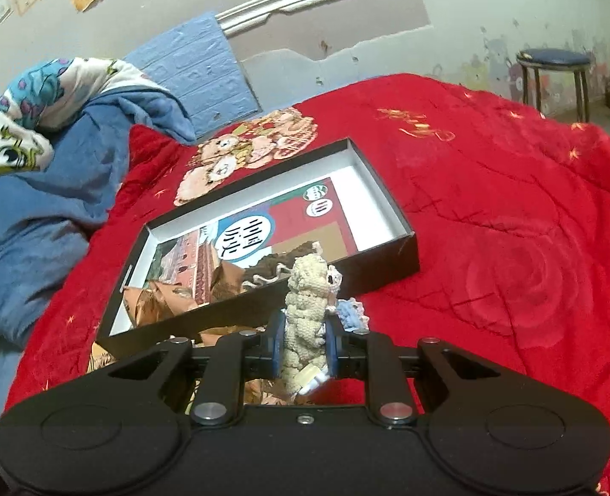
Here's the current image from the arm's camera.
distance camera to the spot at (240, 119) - 101.5 centimetres
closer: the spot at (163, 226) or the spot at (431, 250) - The spot at (431, 250)
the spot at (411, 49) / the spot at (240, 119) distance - 67.7 centimetres
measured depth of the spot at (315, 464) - 4.3 centimetres
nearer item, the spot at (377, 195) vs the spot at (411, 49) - The spot at (377, 195)
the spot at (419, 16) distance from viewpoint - 87.5 centimetres
